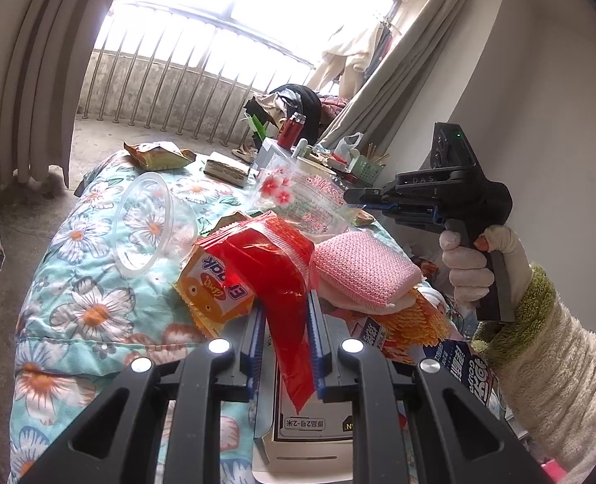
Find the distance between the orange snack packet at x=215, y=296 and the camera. Looks like 18.9 cm.
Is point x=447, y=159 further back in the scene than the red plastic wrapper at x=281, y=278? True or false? True
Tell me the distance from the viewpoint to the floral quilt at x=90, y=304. Depth: 14.0 cm.
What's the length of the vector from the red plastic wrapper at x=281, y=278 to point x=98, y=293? Straight line: 15.4 cm.
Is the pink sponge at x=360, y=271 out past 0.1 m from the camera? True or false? True
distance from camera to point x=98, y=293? About 15.1 cm.
